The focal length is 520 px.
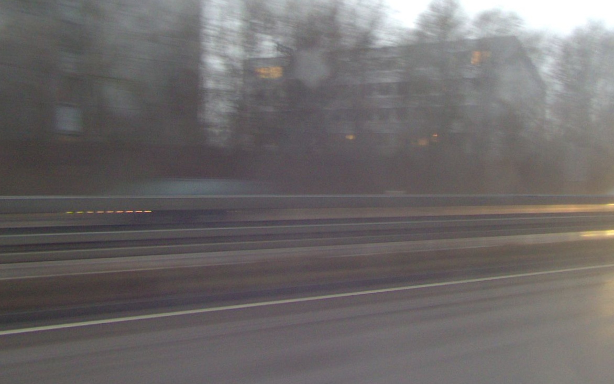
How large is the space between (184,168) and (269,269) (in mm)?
17555

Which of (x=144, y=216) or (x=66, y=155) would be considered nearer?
(x=144, y=216)

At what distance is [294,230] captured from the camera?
7.69m

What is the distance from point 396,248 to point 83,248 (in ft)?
16.7

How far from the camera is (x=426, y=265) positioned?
8.40 m

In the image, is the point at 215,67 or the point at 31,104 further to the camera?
the point at 215,67

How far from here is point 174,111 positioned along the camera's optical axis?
30.1 m

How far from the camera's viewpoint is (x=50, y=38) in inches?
877

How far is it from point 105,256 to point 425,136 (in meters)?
34.4

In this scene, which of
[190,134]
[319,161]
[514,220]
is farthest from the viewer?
[319,161]

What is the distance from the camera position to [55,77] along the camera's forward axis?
2315 cm

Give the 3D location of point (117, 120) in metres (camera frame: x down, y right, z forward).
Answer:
(-3.13, -8.70, 23.86)

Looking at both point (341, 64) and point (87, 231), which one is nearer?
point (87, 231)

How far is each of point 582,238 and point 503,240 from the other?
9.18ft

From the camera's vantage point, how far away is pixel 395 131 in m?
33.7

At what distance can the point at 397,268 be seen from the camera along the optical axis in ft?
27.0

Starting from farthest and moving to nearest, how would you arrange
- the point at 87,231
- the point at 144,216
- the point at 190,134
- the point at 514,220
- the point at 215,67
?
the point at 215,67 > the point at 190,134 > the point at 514,220 > the point at 144,216 > the point at 87,231

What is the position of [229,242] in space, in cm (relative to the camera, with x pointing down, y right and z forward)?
(67, -106, 720)

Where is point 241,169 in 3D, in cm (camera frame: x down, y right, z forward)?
(-129, -392, 3119)

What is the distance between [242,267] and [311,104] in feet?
72.2

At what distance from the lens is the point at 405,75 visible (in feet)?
110

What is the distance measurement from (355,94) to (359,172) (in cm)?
437

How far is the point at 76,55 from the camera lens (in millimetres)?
23830
